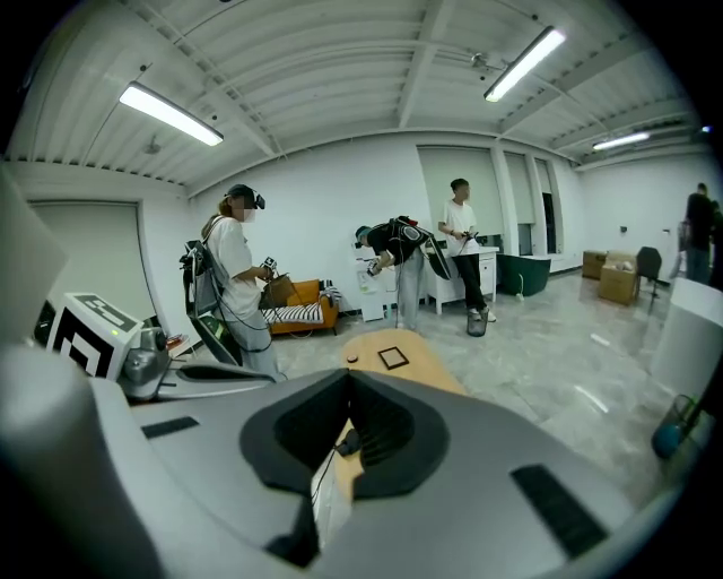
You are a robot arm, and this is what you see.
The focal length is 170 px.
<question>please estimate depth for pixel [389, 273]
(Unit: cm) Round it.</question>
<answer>237 cm.</answer>
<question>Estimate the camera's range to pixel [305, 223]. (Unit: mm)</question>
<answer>2262 mm.</answer>
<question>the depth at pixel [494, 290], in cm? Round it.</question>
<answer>200 cm.</answer>
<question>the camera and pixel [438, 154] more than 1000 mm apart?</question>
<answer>Yes.</answer>
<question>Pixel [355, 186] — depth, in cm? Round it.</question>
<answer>215 cm.</answer>
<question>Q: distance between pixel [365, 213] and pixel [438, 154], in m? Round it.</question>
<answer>1.62 m.</answer>
